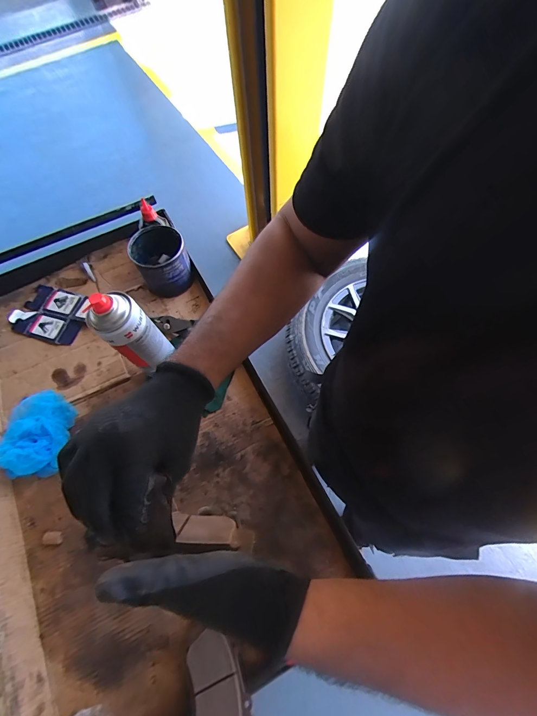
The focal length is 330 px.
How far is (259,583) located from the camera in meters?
0.244

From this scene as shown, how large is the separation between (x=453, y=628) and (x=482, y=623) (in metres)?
0.022

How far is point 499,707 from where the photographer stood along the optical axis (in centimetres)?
20.5

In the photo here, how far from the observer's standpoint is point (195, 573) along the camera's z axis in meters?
0.230

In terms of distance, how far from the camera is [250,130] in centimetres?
129.4

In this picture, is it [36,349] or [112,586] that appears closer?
[112,586]

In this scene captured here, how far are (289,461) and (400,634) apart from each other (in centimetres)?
31.4

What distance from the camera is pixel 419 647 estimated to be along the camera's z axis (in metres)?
0.219

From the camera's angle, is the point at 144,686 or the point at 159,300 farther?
the point at 159,300

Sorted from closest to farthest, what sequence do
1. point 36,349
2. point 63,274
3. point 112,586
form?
point 112,586 < point 36,349 < point 63,274

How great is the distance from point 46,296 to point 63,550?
0.477 metres

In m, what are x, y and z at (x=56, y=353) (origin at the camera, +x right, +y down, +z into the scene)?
(-0.405, -0.008, 0.625)

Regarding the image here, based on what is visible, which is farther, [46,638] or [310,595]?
[46,638]

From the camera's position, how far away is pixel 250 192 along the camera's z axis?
5.123 feet

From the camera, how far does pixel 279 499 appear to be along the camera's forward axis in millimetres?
509

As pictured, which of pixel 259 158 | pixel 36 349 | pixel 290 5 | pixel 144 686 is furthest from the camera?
pixel 259 158

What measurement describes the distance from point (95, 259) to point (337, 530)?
28.09 inches

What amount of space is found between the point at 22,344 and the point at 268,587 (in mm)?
646

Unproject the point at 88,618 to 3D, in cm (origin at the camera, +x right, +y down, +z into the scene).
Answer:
(-25.1, 36.3, 45.7)

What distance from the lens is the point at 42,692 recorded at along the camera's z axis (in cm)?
41.6

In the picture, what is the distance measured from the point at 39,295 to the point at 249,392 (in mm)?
490

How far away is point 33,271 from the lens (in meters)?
0.696

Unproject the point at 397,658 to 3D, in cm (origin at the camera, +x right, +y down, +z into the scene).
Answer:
(8.4, 19.5, 21.3)
